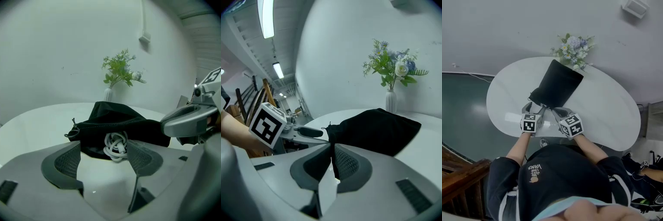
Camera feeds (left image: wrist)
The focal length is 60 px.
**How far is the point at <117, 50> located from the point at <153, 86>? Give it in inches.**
Somewhere around 17.5 in.

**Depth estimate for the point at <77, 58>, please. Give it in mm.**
I'd estimate 305 mm.

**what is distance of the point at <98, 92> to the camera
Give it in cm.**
43.0 cm, roughly.

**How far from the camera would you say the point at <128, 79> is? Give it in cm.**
Looks like 32.7 cm.

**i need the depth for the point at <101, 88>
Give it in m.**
0.425 m or so.

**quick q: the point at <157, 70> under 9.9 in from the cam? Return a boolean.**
false

